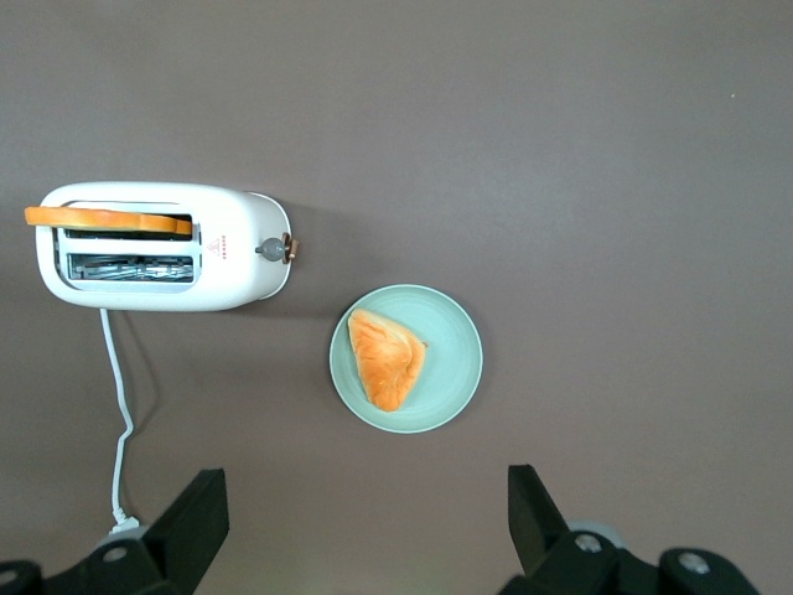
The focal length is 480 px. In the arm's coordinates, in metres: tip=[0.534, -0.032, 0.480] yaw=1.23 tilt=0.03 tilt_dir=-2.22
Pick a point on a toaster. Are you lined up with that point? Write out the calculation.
Toaster: pixel (232, 259)
Where the gripper would land: (406, 295)
Error right in the picture ≈ -0.167 m
Error up in the picture ≈ 0.056 m
Picture right, in the arm's axes = (cos(yaw), sin(yaw)) = (cos(1.23), sin(1.23)) = (0.334, 0.942)
Picture up, in the arm's axes = (-sin(yaw), cos(yaw)) = (-0.942, 0.334)
Move = error right · picture right + error up · picture up = -0.167 · (0.334, 0.942) + 0.056 · (-0.942, 0.334) = (-0.109, -0.139) m
New position = tip + move = (0.534, -0.032) + (-0.109, -0.139) = (0.425, -0.171) m
Distance to move = √((-0.109)² + (-0.139)²) = 0.177 m
Lined up (within 0.02 m)? 0.177 ≥ 0.02, so no
